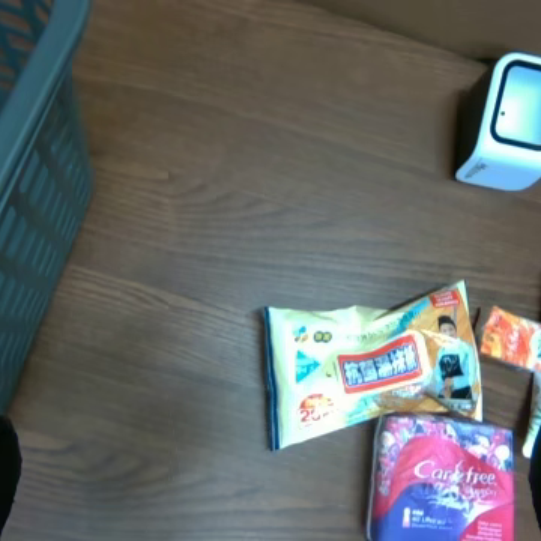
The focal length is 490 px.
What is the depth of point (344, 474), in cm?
48.9
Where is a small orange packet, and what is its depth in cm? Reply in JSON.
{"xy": [516, 337], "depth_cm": 51.4}
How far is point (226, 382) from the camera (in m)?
0.488
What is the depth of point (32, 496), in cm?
44.5
